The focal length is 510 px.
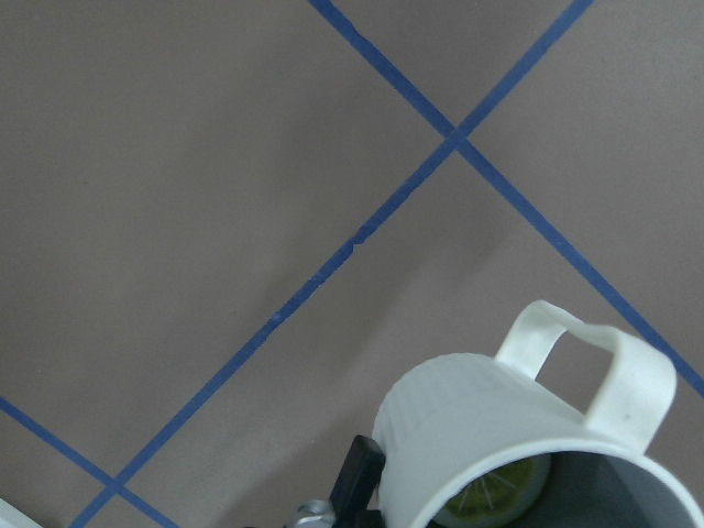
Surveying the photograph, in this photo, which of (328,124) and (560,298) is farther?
(560,298)

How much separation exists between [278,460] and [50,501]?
20.1 centimetres

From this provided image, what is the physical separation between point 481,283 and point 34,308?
336mm

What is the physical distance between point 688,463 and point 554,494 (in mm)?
284

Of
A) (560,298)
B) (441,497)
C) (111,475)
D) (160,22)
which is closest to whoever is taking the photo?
(441,497)

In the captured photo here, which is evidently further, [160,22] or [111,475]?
[111,475]

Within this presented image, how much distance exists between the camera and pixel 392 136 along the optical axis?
35.1 centimetres

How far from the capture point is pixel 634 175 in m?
0.355

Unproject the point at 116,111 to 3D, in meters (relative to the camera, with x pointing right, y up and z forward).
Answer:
(-0.161, 0.106, 0.349)

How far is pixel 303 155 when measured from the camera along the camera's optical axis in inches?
13.96

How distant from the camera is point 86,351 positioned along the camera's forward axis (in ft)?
1.297

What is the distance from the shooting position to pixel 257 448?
41.5cm

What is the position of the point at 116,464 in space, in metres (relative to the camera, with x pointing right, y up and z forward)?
(-0.195, -0.163, 0.421)

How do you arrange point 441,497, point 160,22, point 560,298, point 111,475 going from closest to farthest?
point 441,497
point 160,22
point 560,298
point 111,475

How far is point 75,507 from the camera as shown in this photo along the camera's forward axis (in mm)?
432

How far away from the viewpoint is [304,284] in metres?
0.379

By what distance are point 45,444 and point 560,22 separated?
499mm

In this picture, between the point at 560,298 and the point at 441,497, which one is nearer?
the point at 441,497

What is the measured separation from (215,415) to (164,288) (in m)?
0.110

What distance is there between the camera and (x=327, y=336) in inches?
15.32

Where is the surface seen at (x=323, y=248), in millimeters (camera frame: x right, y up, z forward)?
(-21, 14, 371)

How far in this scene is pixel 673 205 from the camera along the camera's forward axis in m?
0.360

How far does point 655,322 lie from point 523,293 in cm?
10.3
